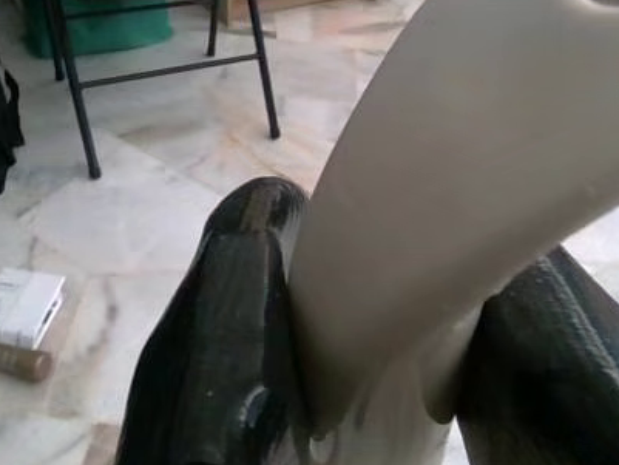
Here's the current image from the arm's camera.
Tell me if the point at <84, 118> is nearer to the camera than 2ft.
a: No b: Yes

a: No

The point at <96, 422> is how far from the camera?
a: 5.3ft b: 2.9ft

b: 2.9ft

Does the point at <270, 125> fall at a range of less than 3ft from the camera?
a: No b: Yes

a: No

